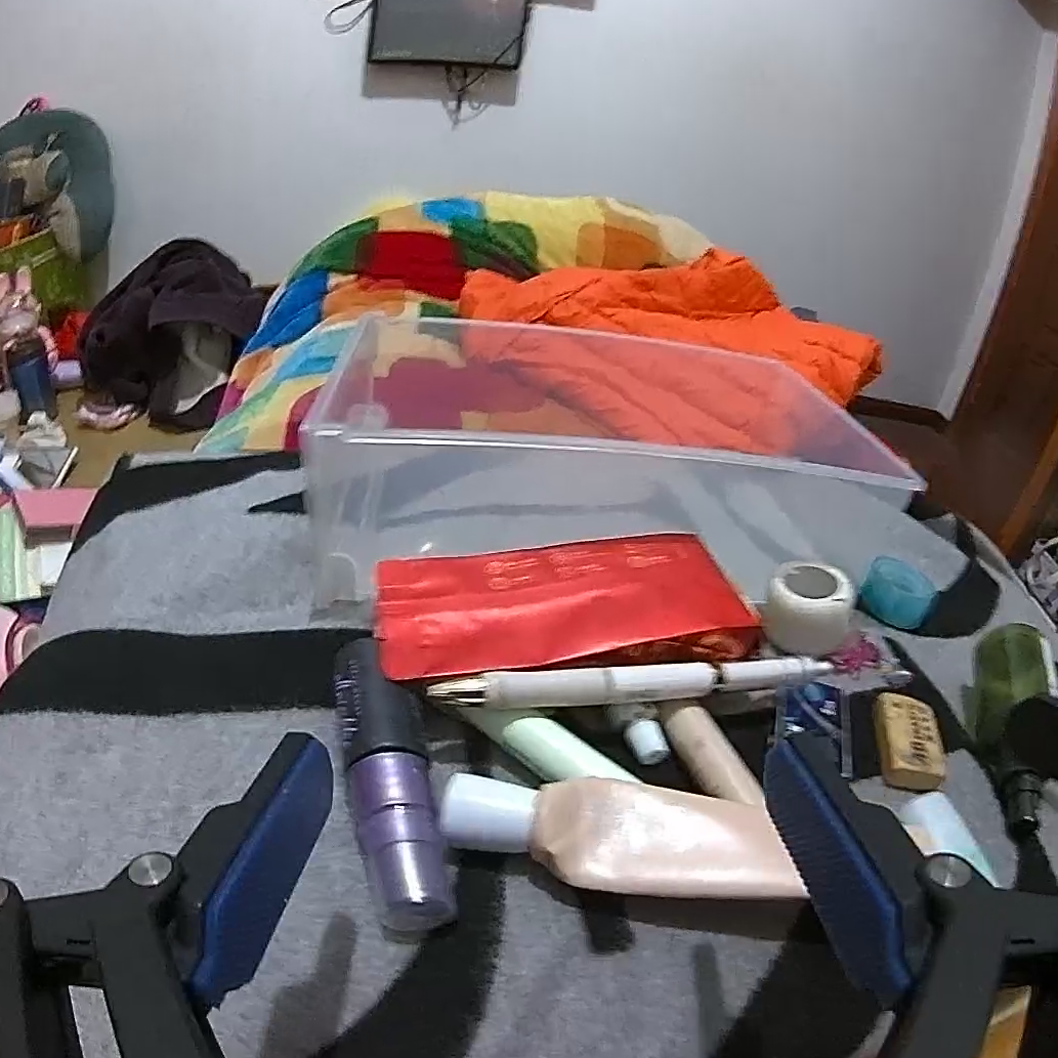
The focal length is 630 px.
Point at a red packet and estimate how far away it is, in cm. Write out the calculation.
Location: (548, 598)
Edges: (373, 620), (737, 592)
Size in pixels = sqrt((737 - 373)^2 + (620 - 592)^2) = 365 px
Real size ≈ 12.4 cm
Distance from the camera = focal length * real size / size in pixels = 630 * 12.4 / 365 = 21.4 cm
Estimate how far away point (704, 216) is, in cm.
164.7
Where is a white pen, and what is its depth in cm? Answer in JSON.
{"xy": [631, 681], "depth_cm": 19.0}
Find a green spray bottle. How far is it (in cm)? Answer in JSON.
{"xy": [1008, 681], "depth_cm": 20.6}
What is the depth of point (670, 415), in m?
0.379
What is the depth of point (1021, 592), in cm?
32.9
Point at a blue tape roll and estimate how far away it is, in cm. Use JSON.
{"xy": [897, 587], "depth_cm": 29.1}
